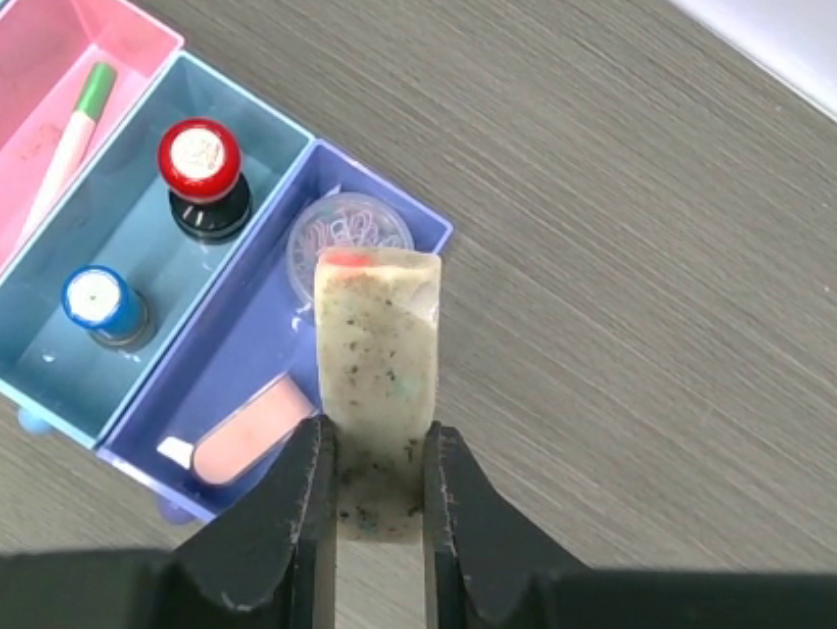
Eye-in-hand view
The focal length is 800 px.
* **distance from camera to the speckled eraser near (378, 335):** 13.0 cm
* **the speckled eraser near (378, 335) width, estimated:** 1.9 cm
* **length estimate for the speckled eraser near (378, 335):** 5.3 cm
